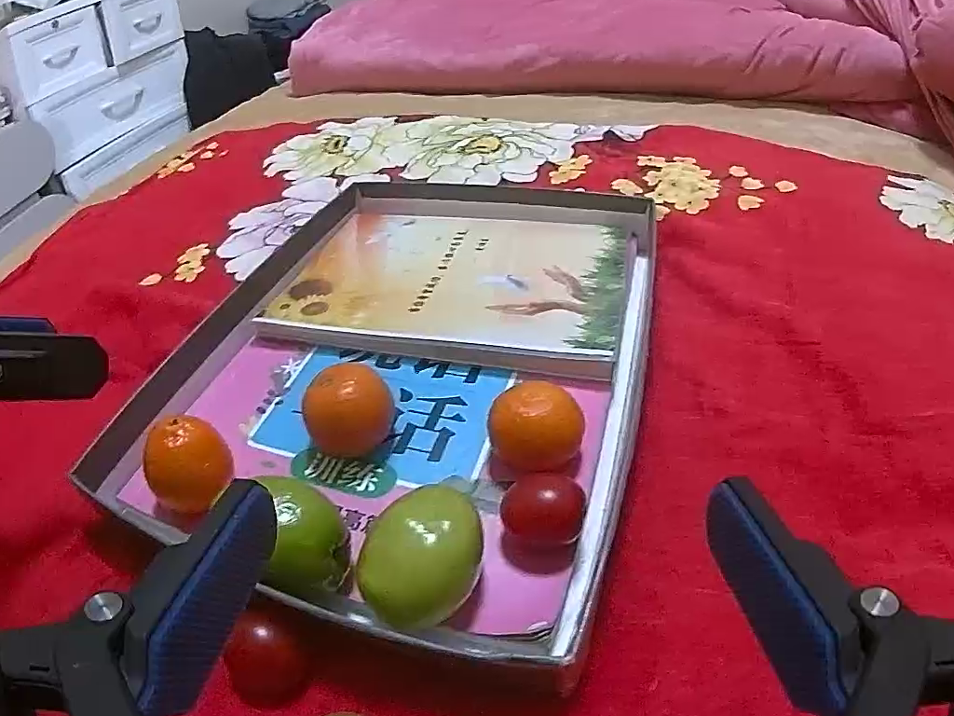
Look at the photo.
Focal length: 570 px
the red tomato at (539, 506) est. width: 3 centimeters
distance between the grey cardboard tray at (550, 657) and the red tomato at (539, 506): 6 centimeters
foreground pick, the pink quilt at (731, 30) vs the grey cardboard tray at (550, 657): the grey cardboard tray
